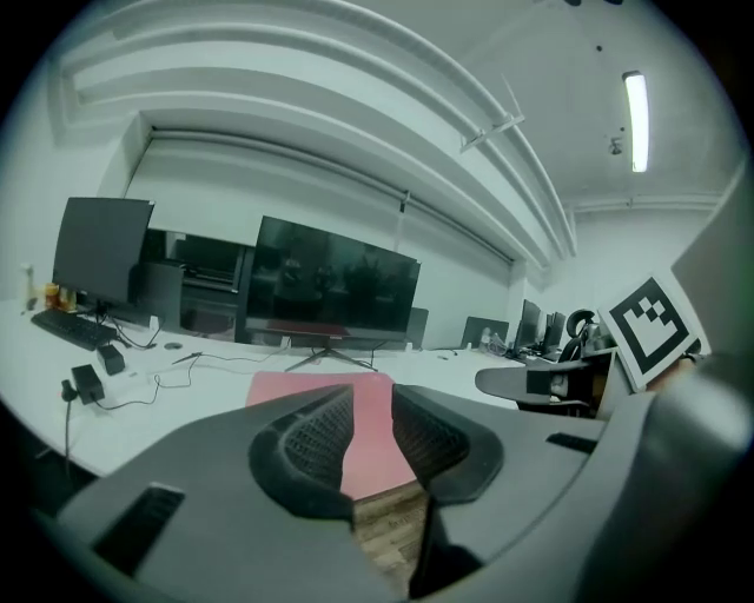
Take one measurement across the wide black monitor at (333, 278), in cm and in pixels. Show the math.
True size ≈ 35.8 cm
Opposite edges: (321, 335), (342, 236)
Size in pixels = sqrt((342 - 321)^2 + (335 - 236)^2) = 101 px
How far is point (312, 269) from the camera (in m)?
0.571
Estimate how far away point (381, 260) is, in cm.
68.2
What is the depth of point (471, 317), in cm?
125.2
